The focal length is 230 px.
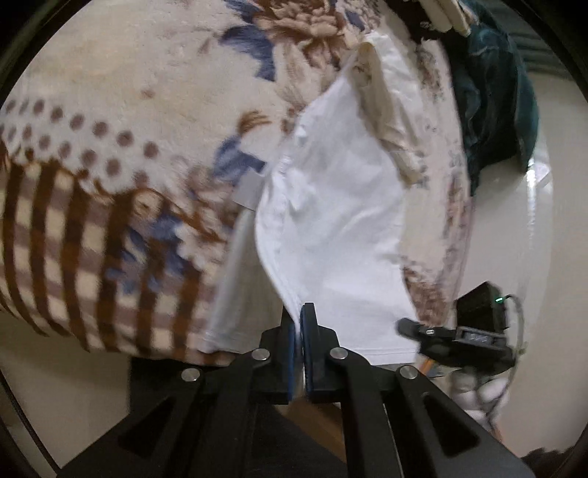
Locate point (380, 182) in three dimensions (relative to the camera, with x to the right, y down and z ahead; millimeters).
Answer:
(102, -76, 248)

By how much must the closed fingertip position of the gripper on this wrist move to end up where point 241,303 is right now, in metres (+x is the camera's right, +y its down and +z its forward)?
(-0.044, 0.012, 0.051)

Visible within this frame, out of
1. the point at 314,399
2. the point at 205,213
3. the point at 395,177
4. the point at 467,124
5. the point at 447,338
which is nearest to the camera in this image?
the point at 314,399

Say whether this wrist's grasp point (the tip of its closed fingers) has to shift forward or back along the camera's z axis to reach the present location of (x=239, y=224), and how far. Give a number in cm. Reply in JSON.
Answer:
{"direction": "forward", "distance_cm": 4.0}

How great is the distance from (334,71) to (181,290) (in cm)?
25.5

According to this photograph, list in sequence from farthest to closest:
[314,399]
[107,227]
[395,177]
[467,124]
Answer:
1. [467,124]
2. [395,177]
3. [107,227]
4. [314,399]

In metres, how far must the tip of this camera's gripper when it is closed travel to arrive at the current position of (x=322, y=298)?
0.079

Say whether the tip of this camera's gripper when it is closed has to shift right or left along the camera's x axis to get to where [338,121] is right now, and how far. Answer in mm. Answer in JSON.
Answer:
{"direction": "right", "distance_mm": 43}

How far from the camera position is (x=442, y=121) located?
0.420 meters

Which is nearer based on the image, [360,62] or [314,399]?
[314,399]

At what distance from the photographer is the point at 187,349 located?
0.164m

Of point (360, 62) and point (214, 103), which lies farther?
point (360, 62)

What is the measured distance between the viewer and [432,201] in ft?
1.337

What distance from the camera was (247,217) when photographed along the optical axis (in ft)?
0.564

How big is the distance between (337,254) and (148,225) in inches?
6.67

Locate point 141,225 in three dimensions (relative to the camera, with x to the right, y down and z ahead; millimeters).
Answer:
(-104, -14, 128)

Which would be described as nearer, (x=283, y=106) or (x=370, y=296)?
(x=283, y=106)

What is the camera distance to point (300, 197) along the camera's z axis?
0.183 m

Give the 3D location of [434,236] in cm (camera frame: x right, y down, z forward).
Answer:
(31.3, -2.3, 43.9)

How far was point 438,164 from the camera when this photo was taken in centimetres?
41.5

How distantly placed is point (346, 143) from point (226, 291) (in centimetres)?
17.9

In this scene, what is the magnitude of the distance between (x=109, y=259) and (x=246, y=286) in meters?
0.111

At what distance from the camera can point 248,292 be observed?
183 mm

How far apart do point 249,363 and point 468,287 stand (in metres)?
1.048

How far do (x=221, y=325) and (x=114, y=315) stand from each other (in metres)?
0.091

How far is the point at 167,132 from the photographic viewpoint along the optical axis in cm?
12.1

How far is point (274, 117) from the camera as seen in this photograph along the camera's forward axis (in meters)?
0.161
